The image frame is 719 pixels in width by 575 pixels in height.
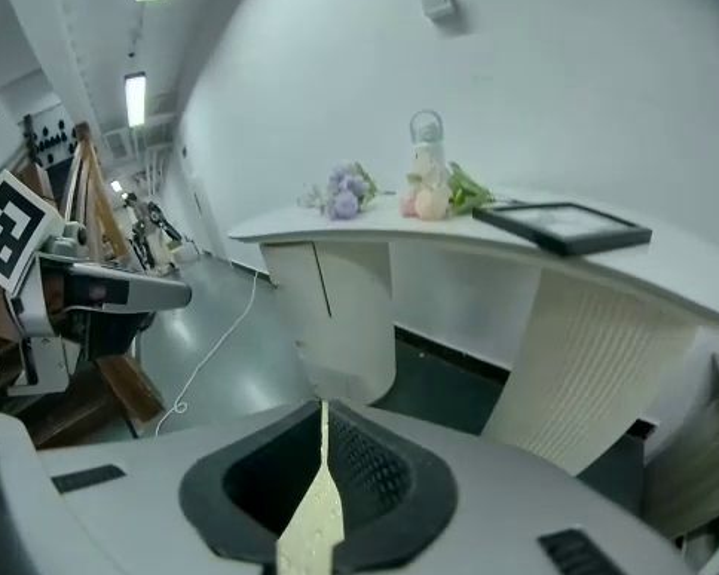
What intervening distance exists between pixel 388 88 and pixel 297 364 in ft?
4.39

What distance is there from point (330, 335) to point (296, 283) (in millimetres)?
196

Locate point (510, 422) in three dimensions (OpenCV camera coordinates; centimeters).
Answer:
(35.9, 30.5, 43.4)

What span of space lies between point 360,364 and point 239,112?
1.87m

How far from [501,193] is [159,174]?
6020 mm

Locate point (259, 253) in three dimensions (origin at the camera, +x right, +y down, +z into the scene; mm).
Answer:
(-998, -352, 2102)

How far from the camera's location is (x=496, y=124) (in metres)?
0.53

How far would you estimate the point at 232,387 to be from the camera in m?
1.05

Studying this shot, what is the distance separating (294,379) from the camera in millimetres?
1088

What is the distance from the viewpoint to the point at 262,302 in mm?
1902

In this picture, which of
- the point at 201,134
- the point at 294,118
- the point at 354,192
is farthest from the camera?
the point at 201,134

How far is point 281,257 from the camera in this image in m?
0.56

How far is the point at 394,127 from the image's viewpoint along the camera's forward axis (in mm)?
729

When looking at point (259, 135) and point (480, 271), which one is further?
point (259, 135)

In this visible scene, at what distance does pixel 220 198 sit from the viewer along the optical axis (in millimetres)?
2231

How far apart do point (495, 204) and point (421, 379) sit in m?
0.87

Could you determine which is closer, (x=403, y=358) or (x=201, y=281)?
(x=403, y=358)

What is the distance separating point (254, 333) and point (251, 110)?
157.5 cm

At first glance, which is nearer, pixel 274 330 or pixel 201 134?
pixel 274 330

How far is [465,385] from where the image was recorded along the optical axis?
36.10 inches

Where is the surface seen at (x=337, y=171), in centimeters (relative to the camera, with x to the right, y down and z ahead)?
(-3.9, -23.7, 43.0)

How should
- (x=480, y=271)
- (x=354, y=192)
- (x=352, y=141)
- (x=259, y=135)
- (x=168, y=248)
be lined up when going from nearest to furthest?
1. (x=354, y=192)
2. (x=480, y=271)
3. (x=352, y=141)
4. (x=259, y=135)
5. (x=168, y=248)

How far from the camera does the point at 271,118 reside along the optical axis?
1113 mm
